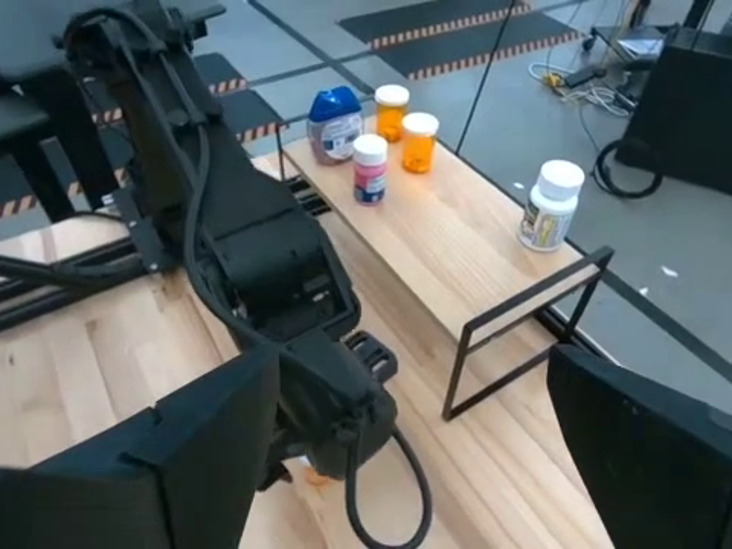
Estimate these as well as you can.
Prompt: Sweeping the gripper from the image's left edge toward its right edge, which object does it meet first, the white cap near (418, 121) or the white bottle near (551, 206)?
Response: the white cap

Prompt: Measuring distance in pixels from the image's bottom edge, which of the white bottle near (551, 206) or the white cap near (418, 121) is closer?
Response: the white bottle

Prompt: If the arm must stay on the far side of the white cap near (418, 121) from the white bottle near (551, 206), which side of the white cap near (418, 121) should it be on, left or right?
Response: left

